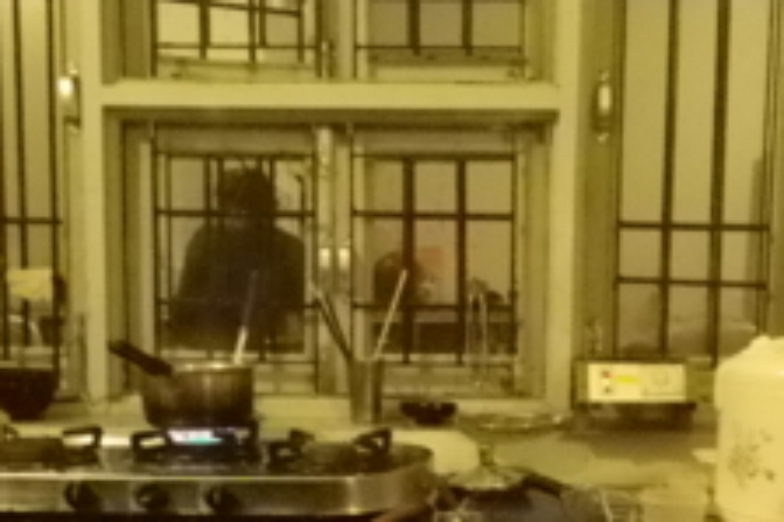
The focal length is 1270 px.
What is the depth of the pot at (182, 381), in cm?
174.0
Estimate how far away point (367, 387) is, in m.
1.951
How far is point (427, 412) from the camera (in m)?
1.952
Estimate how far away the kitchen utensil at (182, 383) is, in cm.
174.0
